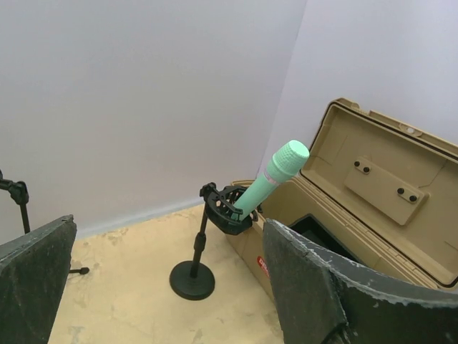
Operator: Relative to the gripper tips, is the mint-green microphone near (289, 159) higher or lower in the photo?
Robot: higher
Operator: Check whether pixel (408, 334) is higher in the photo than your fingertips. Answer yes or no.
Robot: no
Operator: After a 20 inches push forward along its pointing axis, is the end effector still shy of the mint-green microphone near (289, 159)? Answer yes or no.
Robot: no
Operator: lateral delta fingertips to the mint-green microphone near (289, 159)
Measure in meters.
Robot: right by 0.162
